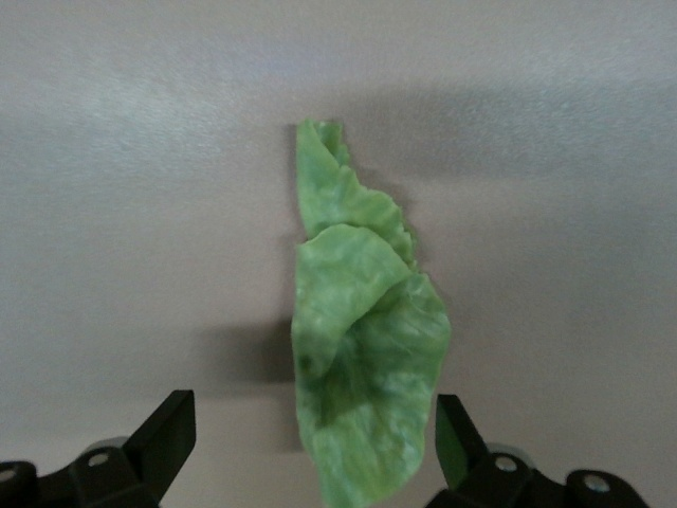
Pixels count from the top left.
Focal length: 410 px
[request] Tell me the distance from the camera to the surface at (37, 206).
[reply] The camera sees the surface at (37, 206) at a depth of 160 mm.
[request] Less than 100 mm between the lens and the surface at (55, 289)?
[reply] no
[request] please estimate depth for the surface at (590, 410)
[reply] Judging by eye, the surface at (590, 410) is 193 mm from the camera.
[request] Next, the distance between the surface at (543, 332) and the surface at (139, 461).
[reply] Measured point to point, the surface at (543, 332) and the surface at (139, 461) are 162 mm apart.
[request] How far is it from the surface at (568, 32) over to the surface at (55, 289)?
[reply] The segment joining the surface at (568, 32) and the surface at (55, 289) has a length of 224 mm.
[request] whether the surface at (139, 461) is farther from the viewer than the surface at (568, 32)
[reply] no
[request] What's the distance to the surface at (144, 181) from the camera position?
[reply] The camera sees the surface at (144, 181) at a depth of 158 mm.
[request] Give me the range from the camera to the surface at (543, 332).
[reply] The estimated depth of the surface at (543, 332) from the camera is 181 mm.
